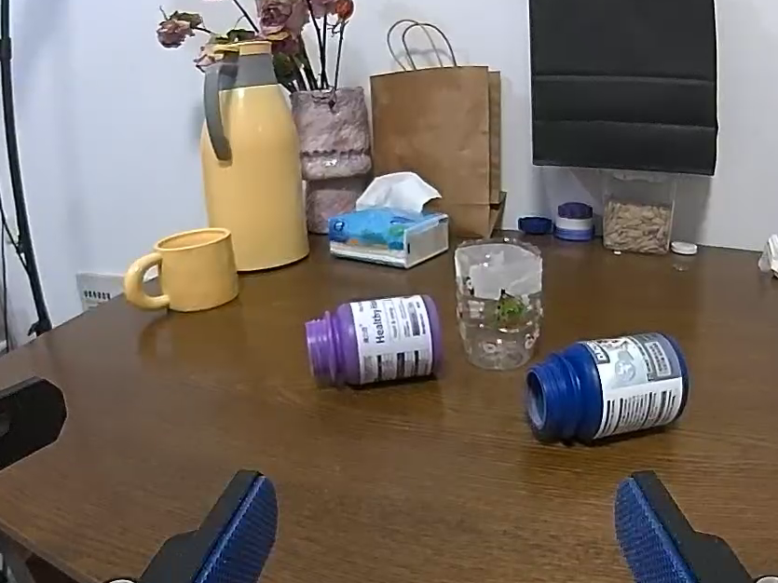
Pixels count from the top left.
Operator: Which of the image's two halves, left or right, should you print if you want the blue bottle at column 607, row 388 in the print?
Robot: right
Operator: A point one quarter of the way from the purple bottle at column 374, row 340 toward the blue bottle at column 607, row 388 lies on which side of the purple bottle at column 374, row 340, right or left?
Robot: right
